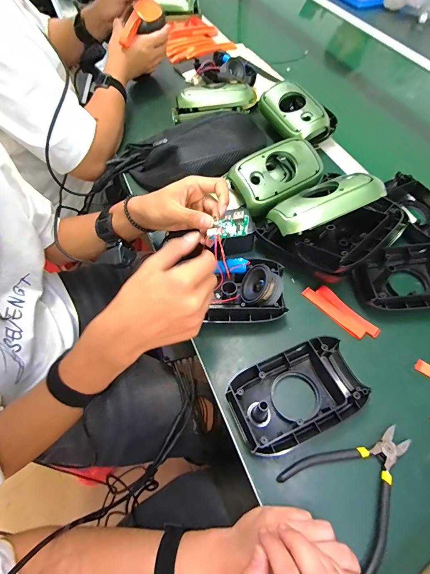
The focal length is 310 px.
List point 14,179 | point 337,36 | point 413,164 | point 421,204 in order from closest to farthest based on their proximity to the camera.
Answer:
point 14,179 < point 421,204 < point 413,164 < point 337,36

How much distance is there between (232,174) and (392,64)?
0.955 m

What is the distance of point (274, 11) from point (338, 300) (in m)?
1.590

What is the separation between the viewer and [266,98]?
2.061ft

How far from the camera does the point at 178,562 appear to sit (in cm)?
31.5

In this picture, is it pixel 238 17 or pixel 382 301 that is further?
pixel 238 17

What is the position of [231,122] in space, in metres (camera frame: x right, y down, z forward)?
(0.031, -0.315, 0.586)

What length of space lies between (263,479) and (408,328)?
0.917 feet

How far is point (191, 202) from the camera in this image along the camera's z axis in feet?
1.393

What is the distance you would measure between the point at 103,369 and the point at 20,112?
48.5cm

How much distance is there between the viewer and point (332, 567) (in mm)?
248

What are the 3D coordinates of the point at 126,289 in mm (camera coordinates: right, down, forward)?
(-92, 2, 318)

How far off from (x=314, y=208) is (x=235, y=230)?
0.122 m

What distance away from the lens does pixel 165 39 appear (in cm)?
69.1

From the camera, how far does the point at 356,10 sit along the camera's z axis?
1020mm

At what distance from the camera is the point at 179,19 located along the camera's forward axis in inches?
35.23

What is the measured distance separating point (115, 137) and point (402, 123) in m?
1.014

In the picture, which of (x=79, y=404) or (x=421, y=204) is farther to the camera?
(x=421, y=204)

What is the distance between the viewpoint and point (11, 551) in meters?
0.317

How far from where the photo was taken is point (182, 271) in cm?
29.9

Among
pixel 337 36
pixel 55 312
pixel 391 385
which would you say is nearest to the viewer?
pixel 391 385

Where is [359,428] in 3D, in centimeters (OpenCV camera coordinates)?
(16.9, 16.5, 35.9)

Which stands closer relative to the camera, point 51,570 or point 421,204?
point 51,570
